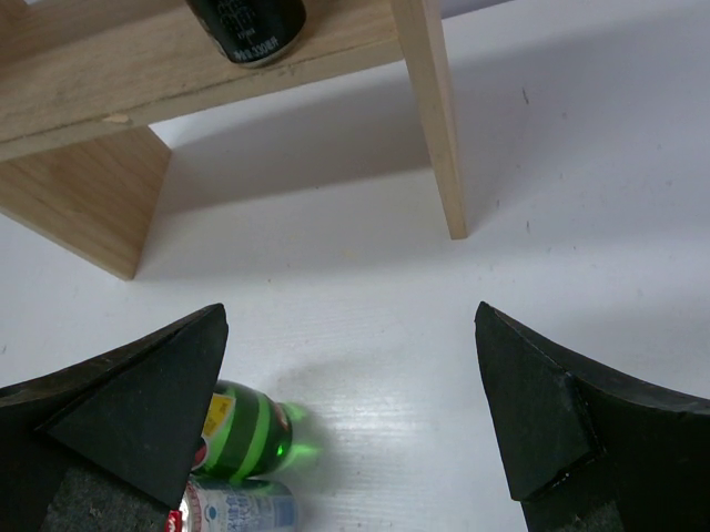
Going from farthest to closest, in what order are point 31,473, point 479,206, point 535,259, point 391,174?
point 391,174, point 479,206, point 535,259, point 31,473

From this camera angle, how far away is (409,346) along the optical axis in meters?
0.372

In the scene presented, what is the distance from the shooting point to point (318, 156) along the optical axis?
19.95 inches

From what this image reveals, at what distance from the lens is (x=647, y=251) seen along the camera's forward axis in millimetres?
347

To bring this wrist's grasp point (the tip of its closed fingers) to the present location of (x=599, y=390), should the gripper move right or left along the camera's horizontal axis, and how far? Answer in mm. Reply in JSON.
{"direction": "right", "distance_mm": 47}

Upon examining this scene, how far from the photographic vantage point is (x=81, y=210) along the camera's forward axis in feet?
1.480

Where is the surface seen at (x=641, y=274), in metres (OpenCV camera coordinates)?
(0.219, 0.008, 0.341)

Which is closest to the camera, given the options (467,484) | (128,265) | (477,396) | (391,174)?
(467,484)

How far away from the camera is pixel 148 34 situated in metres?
0.315

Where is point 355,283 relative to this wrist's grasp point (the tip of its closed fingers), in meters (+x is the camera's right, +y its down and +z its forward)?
(-0.003, 0.000, 0.267)

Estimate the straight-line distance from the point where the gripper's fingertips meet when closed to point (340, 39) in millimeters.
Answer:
171

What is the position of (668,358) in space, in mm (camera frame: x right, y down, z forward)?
(219, 68, 309)

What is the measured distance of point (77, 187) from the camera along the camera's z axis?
44.7 cm

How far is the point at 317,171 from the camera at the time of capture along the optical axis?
497 millimetres

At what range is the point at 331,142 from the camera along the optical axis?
512 millimetres

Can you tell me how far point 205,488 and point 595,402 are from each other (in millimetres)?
253

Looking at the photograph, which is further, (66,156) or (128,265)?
(128,265)

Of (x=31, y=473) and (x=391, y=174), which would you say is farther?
(x=391, y=174)

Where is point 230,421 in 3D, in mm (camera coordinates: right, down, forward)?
(-88, 104, 286)

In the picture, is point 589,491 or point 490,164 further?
point 490,164

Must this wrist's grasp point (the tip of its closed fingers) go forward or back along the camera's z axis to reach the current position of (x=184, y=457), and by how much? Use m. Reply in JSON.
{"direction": "back", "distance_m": 0.033}

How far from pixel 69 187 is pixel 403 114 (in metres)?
0.362

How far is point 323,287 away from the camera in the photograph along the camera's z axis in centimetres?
42.4

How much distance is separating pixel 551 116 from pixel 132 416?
0.455 meters

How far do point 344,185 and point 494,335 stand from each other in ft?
1.212

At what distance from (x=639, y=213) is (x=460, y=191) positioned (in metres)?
0.156

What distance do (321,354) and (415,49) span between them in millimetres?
263
